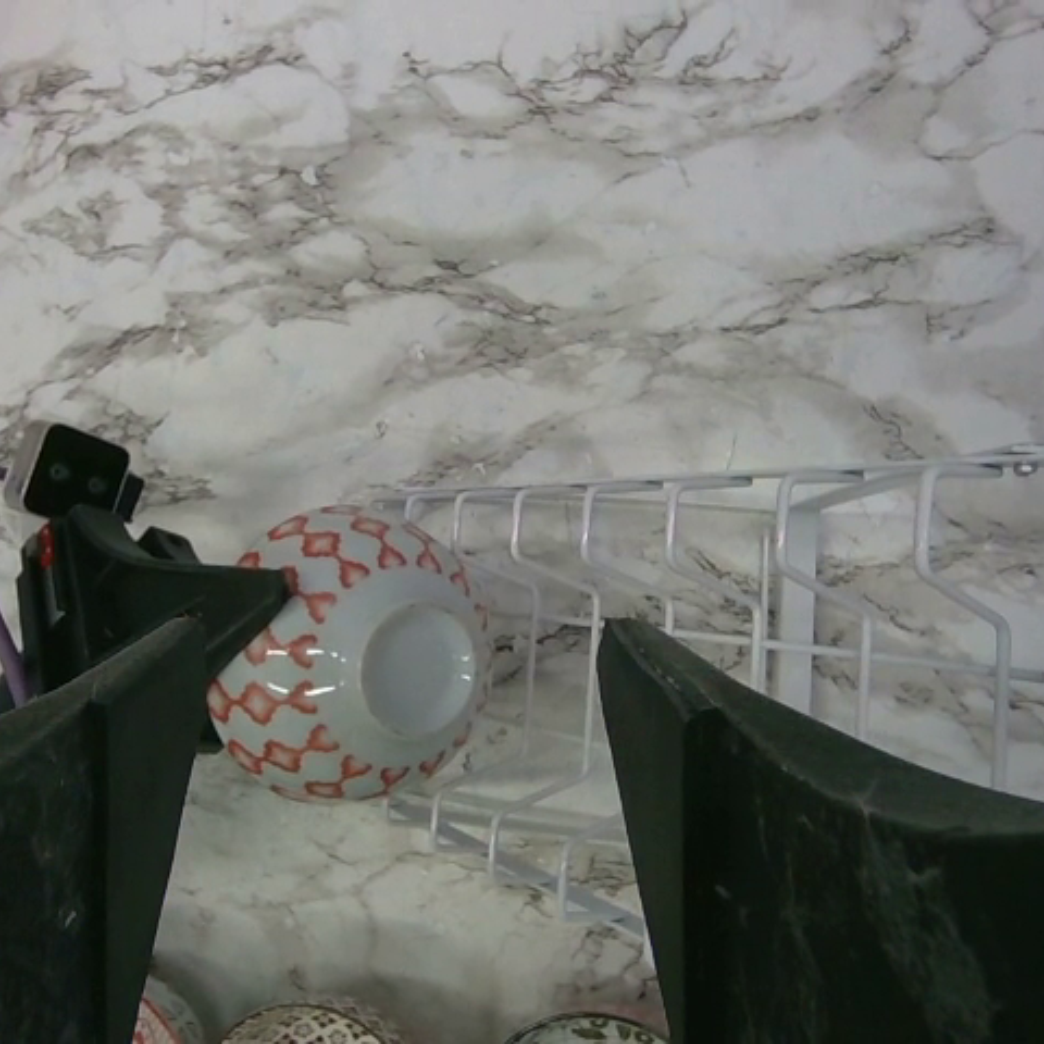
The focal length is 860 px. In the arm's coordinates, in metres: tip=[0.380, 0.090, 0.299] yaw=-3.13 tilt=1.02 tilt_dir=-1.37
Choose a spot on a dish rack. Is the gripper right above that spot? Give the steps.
Dish rack: at (927, 607)
Spot straight below the gripper: (584, 624)
Error right in the image ≈ 0.152 m
Error up in the image ≈ 0.006 m
Image right, in the arm's axes = (cos(yaw), sin(yaw)) = (cos(-3.13), sin(-3.13)) = (-1.000, -0.012)
Image up, in the arm's axes = (-sin(yaw), cos(yaw)) = (0.012, -1.000)
Move = error right · image right + error up · image up = 0.152 · (-1.000, -0.012) + 0.006 · (0.012, -1.000) = (-0.152, -0.008) m
Goal = tip + move = (0.380, 0.090) + (-0.152, -0.008) = (0.228, 0.082) m
Length of the move = √((-0.152)² + (-0.008)²) = 0.152 m
Lined up (within 0.02 m)? 0.152 ≥ 0.02, so no
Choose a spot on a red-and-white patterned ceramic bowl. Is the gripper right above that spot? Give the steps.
Red-and-white patterned ceramic bowl: at (357, 694)
Spot straight below the gripper: (584, 624)
Error right in the image ≈ -0.057 m
Error up in the image ≈ -0.022 m
Image right, in the arm's axes = (cos(yaw), sin(yaw)) = (cos(-3.13), sin(-3.13)) = (-1.000, -0.012)
Image up, in the arm's axes = (-sin(yaw), cos(yaw)) = (0.012, -1.000)
Move = error right · image right + error up · image up = -0.057 · (-1.000, -0.012) + (-0.022) · (0.012, -1.000) = (0.057, 0.023) m
Goal = tip + move = (0.380, 0.090) + (0.057, 0.023) = (0.437, 0.113) m
Length of the move = √(0.057² + 0.023²) = 0.061 m
Lined up (within 0.02 m)? 0.061 ≥ 0.02, so no
